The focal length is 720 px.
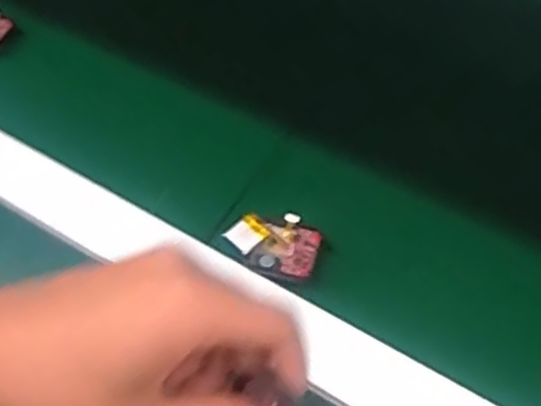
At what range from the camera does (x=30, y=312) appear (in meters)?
0.280

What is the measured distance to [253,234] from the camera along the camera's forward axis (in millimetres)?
419

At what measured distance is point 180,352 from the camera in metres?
0.269

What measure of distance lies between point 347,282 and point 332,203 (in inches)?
1.89

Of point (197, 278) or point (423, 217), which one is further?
point (423, 217)

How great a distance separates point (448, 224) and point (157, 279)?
8.70 inches

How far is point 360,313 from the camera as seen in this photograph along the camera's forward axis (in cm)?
41.6

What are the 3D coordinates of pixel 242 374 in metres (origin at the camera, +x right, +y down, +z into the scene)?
(-0.012, 0.070, 0.301)

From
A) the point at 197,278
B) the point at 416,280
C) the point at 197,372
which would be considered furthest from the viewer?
the point at 416,280

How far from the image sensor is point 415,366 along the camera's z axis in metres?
0.392

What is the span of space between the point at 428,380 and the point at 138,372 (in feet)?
0.588

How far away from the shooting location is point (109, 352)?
0.269 meters

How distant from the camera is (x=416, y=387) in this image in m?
0.385

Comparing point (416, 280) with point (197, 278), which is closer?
point (197, 278)

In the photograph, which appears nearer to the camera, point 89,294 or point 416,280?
point 89,294

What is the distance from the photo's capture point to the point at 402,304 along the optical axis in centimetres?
42.1

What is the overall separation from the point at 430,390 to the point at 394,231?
9.5 centimetres

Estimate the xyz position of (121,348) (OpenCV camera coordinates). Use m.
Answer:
(-0.055, 0.054, 0.269)

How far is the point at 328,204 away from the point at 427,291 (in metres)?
0.075

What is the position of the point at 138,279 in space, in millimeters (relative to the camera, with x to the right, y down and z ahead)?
(-50, 29, 275)

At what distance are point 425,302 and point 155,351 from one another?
0.201 m

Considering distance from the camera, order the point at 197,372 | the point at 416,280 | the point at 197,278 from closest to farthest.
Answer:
the point at 197,278 < the point at 197,372 < the point at 416,280

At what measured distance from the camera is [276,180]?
1.469ft
